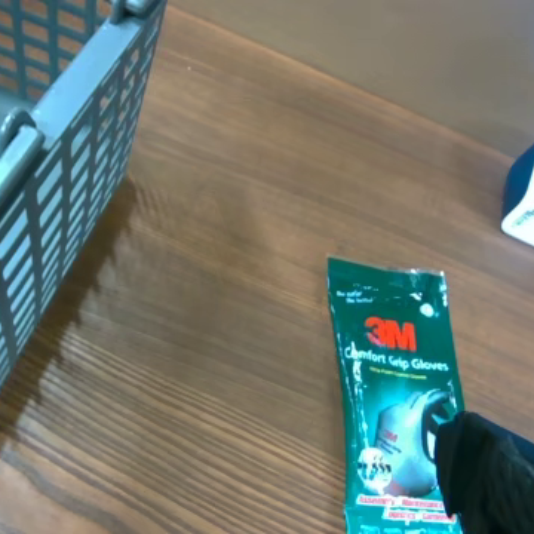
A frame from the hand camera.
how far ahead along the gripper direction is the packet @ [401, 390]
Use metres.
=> The packet @ [401, 390]: 0.286 m.
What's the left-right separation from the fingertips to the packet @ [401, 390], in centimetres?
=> 17.3 cm to the right to line up with the packet @ [401, 390].
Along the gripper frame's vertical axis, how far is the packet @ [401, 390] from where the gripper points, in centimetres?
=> The gripper's vertical error to the packet @ [401, 390], expressed in its own frame, is 23.2 cm down.
